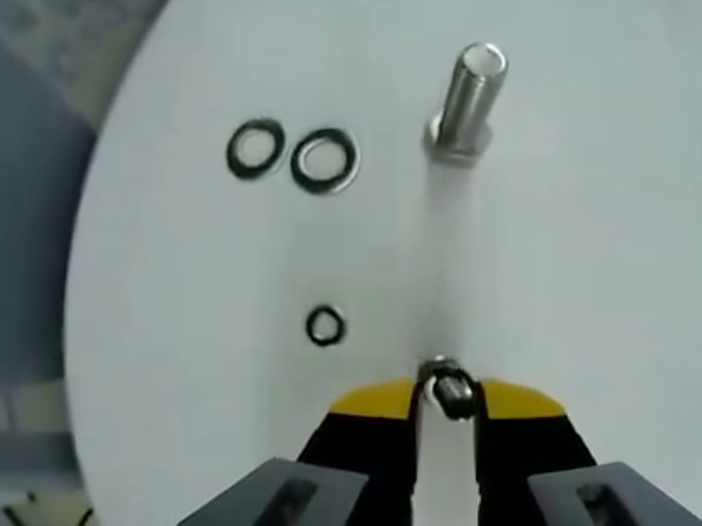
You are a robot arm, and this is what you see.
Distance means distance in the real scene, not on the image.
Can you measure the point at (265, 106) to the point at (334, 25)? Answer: 6.8cm.
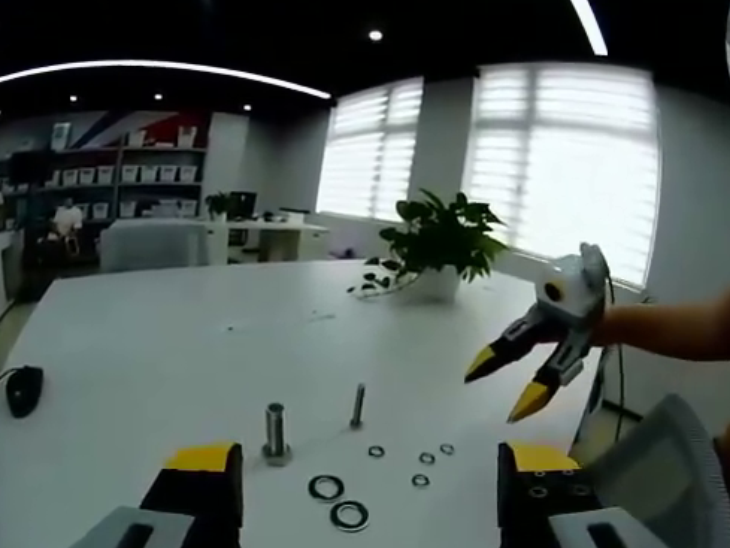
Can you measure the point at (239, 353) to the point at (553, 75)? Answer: 294.2cm.
